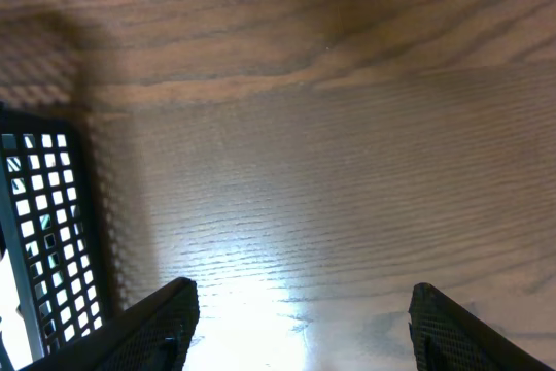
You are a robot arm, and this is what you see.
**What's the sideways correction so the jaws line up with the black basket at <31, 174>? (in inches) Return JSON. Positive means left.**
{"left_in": 6.2}

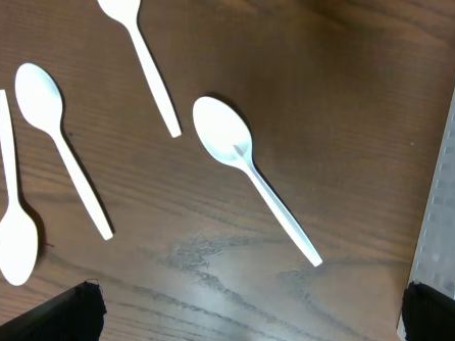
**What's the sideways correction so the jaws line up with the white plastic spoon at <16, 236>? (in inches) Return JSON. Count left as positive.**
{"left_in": 7.8}

